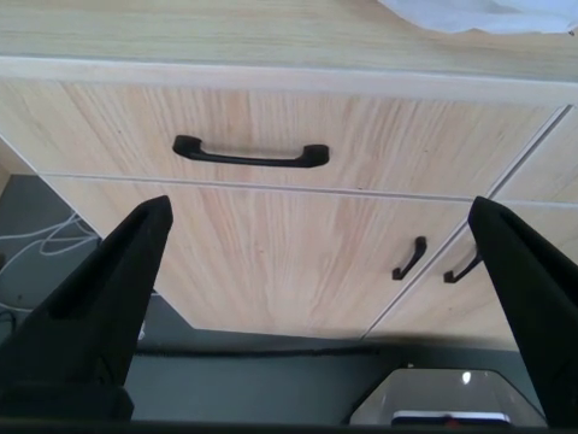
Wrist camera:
the spot at (x=432, y=363) vs the spot at (x=278, y=228) farther = spot at (x=432, y=363)
the spot at (x=90, y=309) depth estimate (centimetres) = 8.3
farther from lens, the spot at (x=258, y=175) or the spot at (x=7, y=51) = spot at (x=258, y=175)
depth of the spot at (x=394, y=112) (centimetres) = 27.9
the spot at (x=487, y=101) range from camera (centimetres) = 26.4
